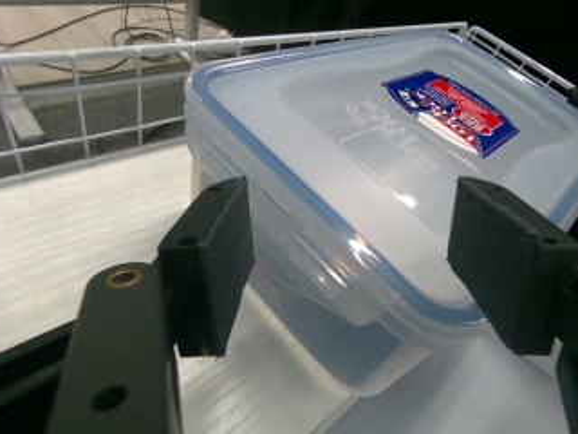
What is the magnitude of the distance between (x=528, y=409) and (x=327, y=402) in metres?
0.220

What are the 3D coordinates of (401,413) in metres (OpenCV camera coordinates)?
(0.102, 0.177, 0.344)

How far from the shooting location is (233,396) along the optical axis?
310 mm

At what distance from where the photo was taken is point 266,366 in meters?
0.332

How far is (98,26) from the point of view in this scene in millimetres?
1842

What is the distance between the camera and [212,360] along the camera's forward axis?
0.326 meters

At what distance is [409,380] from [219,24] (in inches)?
76.11

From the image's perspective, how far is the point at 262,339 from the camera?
0.346 metres

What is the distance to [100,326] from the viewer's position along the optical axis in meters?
0.066

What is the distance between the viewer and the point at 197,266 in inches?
3.22

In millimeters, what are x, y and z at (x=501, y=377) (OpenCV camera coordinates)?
(223, 169, 391)

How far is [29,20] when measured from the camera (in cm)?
173.6

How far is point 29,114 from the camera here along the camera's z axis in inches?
53.15

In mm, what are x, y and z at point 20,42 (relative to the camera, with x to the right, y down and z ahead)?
(-1038, -680, 1622)

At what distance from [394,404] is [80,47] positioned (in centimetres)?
187.4

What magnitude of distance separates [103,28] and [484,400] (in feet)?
6.779
